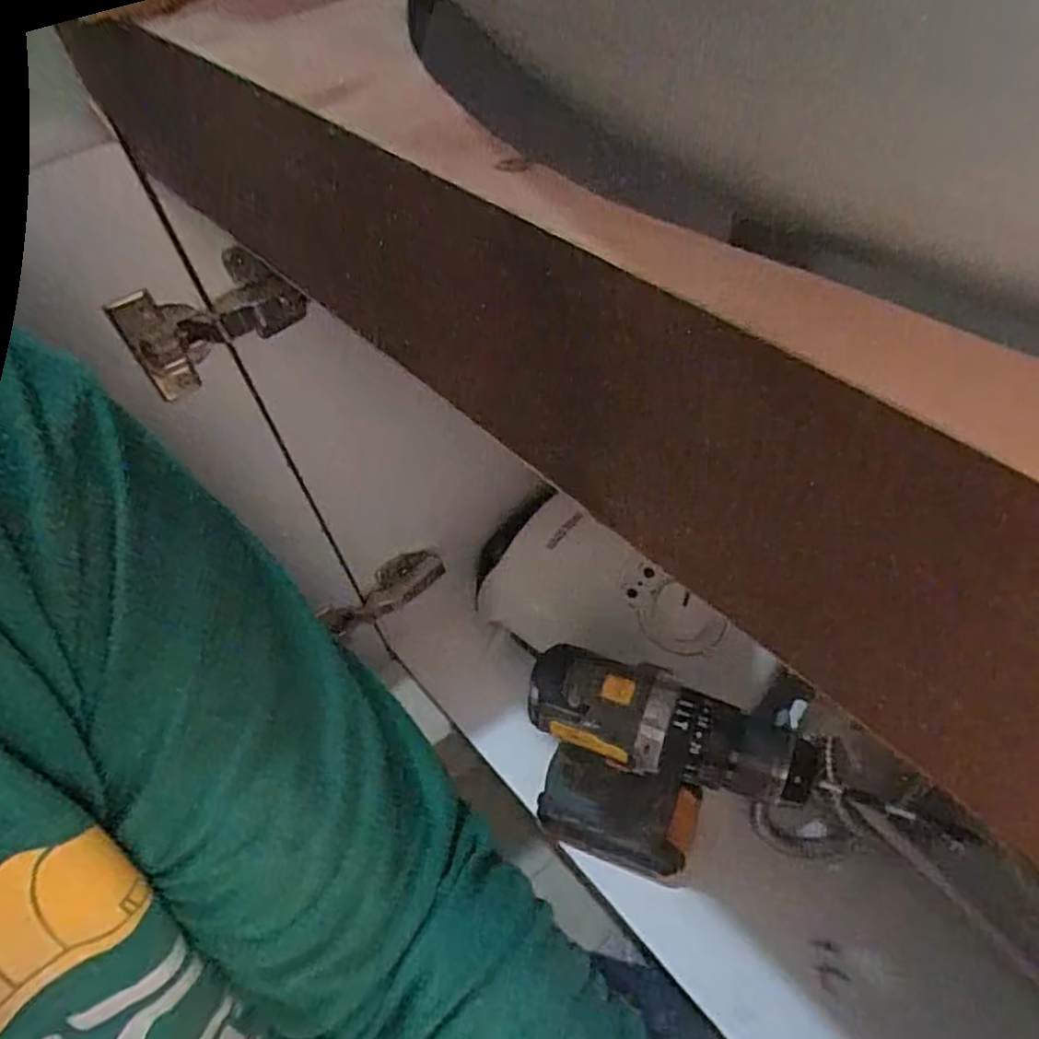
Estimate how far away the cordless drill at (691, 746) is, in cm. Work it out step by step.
Opposite edges: (530, 677), (807, 803)
Real span ~ 20.7 cm
Span in the image = sqrt((807 - 530)**2 + (803 - 677)**2) = 304 px
Focal length ~ 720 px
Depth = focal length * real span / span in the image = 720 * 20.7 / 304 = 49.0 cm
